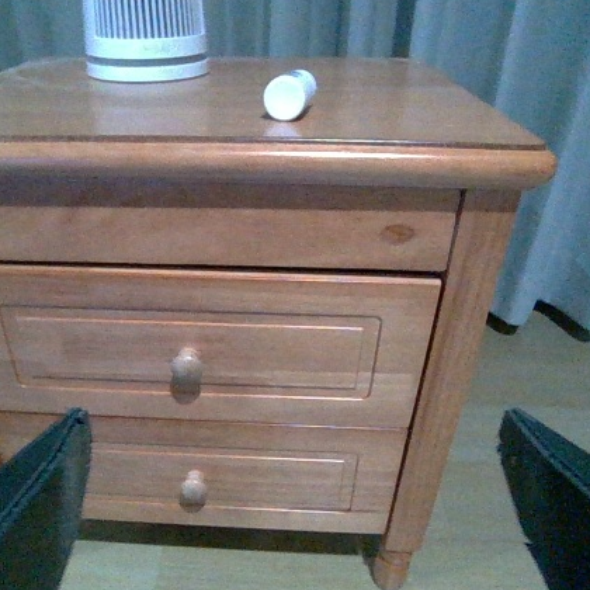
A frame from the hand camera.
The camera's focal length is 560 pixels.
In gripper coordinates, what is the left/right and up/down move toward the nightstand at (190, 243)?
Left 49 millimeters, down 93 millimeters
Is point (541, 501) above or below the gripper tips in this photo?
Below
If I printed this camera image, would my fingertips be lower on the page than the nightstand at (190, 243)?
Yes
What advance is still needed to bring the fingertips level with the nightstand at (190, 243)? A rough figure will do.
292 millimeters
